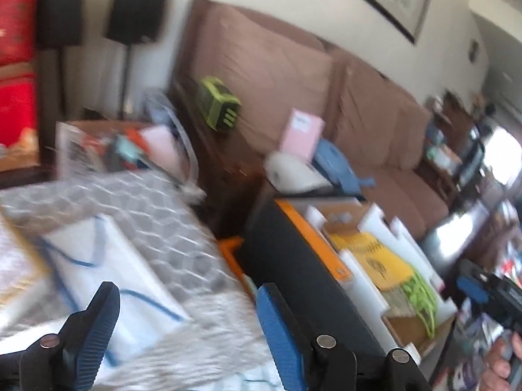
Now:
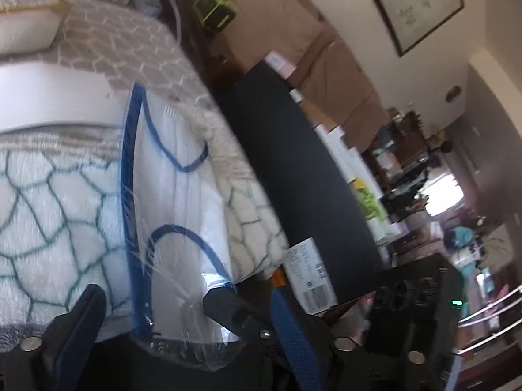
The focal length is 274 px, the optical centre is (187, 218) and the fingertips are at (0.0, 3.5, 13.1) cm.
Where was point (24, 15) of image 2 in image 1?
[13, 299]
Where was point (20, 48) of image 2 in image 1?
[27, 310]
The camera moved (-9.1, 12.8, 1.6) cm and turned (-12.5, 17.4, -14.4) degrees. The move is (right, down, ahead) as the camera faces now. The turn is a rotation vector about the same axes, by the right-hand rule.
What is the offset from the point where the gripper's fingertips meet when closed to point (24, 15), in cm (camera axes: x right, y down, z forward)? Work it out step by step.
In image 1: (13, 299)
Lens distortion: too large to triangulate
Estimated depth ~ 12.2 cm
Right of the camera ~ -11.1 cm
Down from the camera ~ -13.8 cm
From the fingertips = (right, down, depth) - fingertips = (-11.1, -13.8, 12.2) - (0.0, 3.5, 13.1) = (-11.1, -17.3, -0.9) cm
Between the fingers? no
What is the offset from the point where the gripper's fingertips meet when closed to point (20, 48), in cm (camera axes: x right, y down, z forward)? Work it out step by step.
In image 1: (27, 310)
Lens distortion: too large to triangulate
Estimated depth ~ 14.9 cm
Right of the camera ~ -12.7 cm
Down from the camera ~ -13.0 cm
From the fingertips = (right, down, depth) - fingertips = (-12.7, -13.0, 14.9) - (0.0, 3.5, 13.1) = (-12.7, -16.5, 1.8) cm
Between the fingers? no
